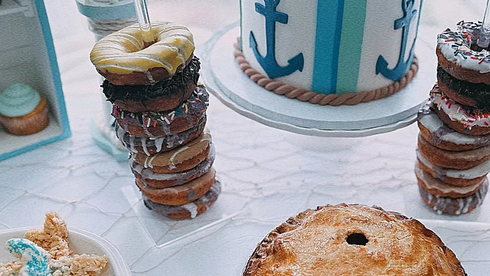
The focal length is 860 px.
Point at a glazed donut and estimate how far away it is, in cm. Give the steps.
Location: (143, 54)
Endpoints: (93, 63), (194, 45)
Size in pixels = sqrt((194 - 93)**2 + (63 - 45)**2) = 103 px
True size ~ 9.8 cm
Depth = focal length * true size / size in pixels = 860 * 9.8 / 103 = 81.8 cm
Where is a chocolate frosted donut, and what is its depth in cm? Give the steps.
Location: (155, 91)
Endpoints: (109, 101), (197, 81)
Size in pixels = sqrt((197 - 109)**2 + (101 - 81)**2) = 90 px
True size ~ 8.8 cm
Depth = focal length * true size / size in pixels = 860 * 8.8 / 90 = 84.1 cm
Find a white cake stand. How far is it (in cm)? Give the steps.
Location: (307, 112)
Endpoints: (205, 82), (417, 112)
Size in pixels = sqrt((417 - 205)**2 + (112 - 82)**2) = 214 px
True size ~ 23.9 cm
Depth = focal length * true size / size in pixels = 860 * 23.9 / 214 = 96.0 cm
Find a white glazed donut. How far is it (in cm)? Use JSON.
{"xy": [483, 60], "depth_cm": 84.8}
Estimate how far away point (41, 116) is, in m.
1.058
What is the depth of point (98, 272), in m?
0.818
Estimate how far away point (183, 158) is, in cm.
89.6
